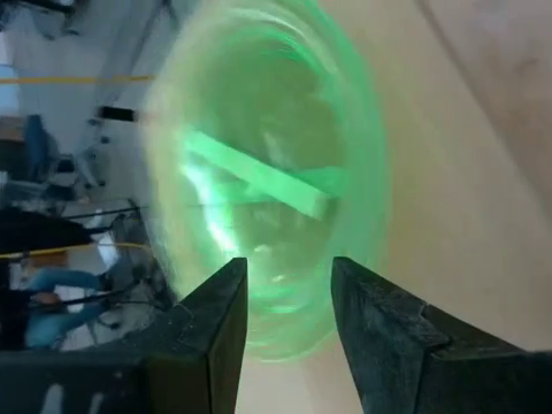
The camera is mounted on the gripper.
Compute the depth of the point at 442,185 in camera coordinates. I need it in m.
0.256 m
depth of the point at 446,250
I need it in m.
0.256 m
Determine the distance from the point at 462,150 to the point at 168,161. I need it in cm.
18.7 cm
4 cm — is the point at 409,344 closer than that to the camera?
No
